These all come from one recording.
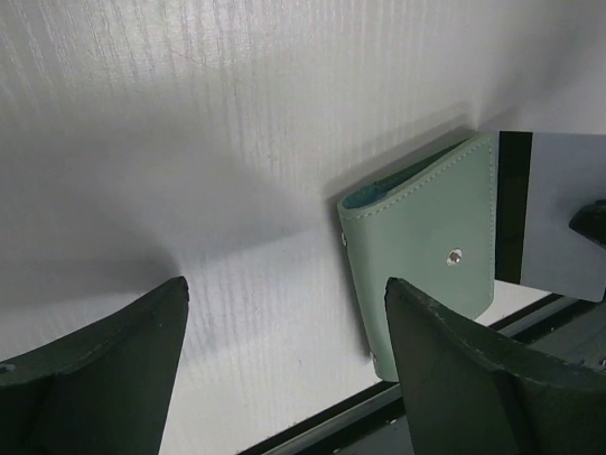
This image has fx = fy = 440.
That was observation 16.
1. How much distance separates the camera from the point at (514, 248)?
21.2 cm
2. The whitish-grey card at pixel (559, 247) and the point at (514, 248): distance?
1.9 cm
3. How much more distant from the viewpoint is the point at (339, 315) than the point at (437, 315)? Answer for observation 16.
9.3 cm
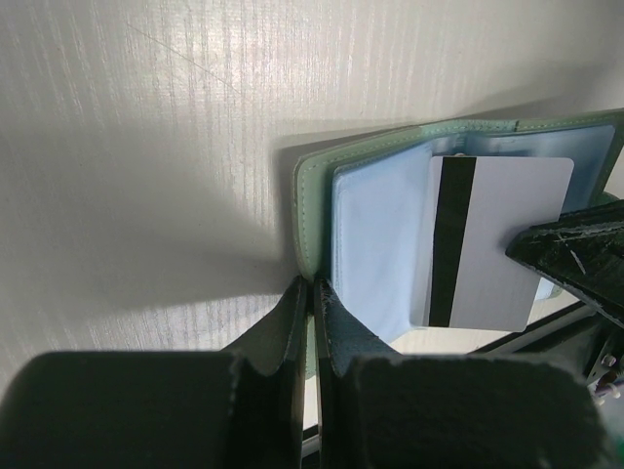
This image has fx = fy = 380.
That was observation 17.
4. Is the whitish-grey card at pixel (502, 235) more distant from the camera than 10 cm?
Yes
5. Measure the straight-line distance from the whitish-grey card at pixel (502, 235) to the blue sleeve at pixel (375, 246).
5.7 cm
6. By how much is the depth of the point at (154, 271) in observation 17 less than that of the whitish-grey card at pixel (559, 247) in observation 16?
7.8 cm
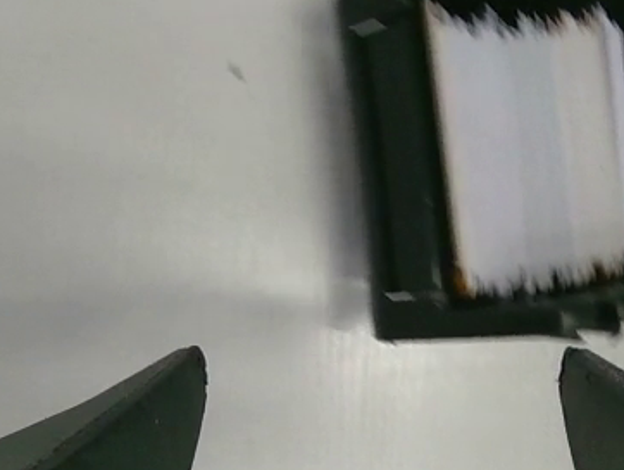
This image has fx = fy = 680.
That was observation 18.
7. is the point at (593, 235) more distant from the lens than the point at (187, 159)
No
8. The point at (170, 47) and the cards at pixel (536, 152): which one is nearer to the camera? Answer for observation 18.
The cards at pixel (536, 152)
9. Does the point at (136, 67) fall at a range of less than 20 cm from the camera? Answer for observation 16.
Yes
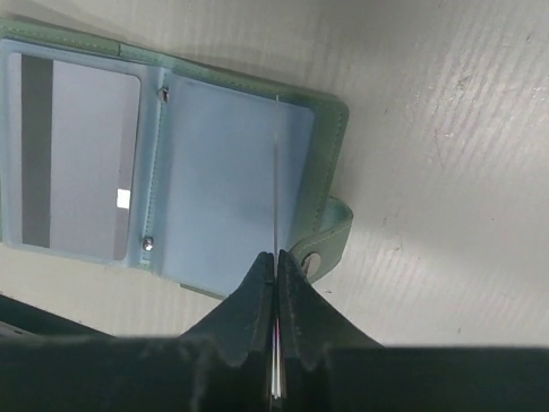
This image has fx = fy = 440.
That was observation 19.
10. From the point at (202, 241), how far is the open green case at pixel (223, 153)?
4.5 cm
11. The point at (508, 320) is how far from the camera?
19.7 cm
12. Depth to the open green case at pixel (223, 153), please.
18.7 cm
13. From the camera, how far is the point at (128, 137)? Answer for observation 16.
12.2 cm
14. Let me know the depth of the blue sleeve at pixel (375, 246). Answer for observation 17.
14.9 cm
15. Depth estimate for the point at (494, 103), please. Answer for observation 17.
15.8 cm
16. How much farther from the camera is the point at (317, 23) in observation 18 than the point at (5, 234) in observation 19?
4.7 cm
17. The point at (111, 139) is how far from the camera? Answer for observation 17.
10.0 cm
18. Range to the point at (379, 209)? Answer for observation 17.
14.2 cm
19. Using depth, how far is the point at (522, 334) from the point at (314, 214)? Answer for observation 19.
11.2 cm
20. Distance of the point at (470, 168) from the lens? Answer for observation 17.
14.8 cm
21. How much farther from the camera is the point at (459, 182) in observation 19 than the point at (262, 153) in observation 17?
5.9 cm
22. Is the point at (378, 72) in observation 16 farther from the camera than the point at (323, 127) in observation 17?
Yes
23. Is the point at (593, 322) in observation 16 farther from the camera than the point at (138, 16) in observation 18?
Yes
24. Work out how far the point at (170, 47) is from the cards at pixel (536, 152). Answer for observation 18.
13.0 cm
